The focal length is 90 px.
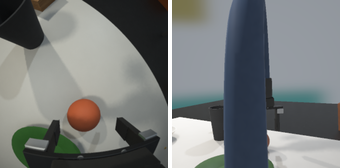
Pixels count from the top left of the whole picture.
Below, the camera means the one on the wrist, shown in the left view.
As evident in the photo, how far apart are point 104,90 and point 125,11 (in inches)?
46.52

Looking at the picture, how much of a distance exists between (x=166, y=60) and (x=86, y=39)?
132.8cm

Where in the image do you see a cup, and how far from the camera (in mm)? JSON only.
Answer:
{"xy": [16, 25], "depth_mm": 75}

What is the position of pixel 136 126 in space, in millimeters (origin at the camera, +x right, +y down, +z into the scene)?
(136, 107, 195)

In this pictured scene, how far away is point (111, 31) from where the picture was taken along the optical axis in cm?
18.3

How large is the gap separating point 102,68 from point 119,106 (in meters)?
0.09

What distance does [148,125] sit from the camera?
19.9cm

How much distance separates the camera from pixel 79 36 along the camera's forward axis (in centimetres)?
17.7

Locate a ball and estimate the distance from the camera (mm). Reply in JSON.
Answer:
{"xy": [83, 115], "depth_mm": 126}

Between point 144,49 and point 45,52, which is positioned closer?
point 45,52

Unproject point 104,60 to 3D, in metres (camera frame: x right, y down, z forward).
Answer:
(0.042, -0.048, 0.183)

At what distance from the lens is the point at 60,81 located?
0.576 ft

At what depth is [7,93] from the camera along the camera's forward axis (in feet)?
0.54

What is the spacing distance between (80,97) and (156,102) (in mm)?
208

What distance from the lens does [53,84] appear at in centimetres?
17.4

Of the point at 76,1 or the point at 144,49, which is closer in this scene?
the point at 76,1

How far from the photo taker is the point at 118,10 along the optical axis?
31.75 inches

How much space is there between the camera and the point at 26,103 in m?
0.17

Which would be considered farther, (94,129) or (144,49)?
(144,49)
